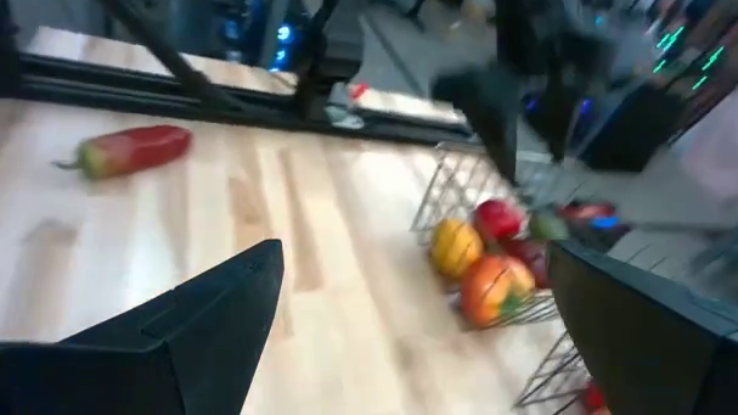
Left or right: which way must the jaws travel to line up with the red pepper seen at [130, 151]? Tell me briefly. Going by the photo, left.
In the left-right direction, how far is the red tomato seen at [495, 216] from the fingers? Tell me briefly. It's 132 mm right.
